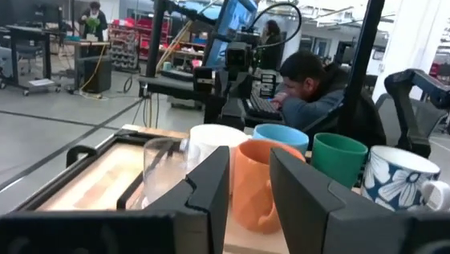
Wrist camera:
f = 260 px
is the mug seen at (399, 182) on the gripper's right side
yes
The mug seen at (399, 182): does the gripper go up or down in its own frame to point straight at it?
down
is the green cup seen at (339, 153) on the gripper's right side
yes
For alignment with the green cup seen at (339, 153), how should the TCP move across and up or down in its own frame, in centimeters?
14.8 right, then 12.5 down
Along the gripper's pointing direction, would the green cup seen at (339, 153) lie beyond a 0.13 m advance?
yes
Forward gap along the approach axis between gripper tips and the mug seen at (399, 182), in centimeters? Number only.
18.3
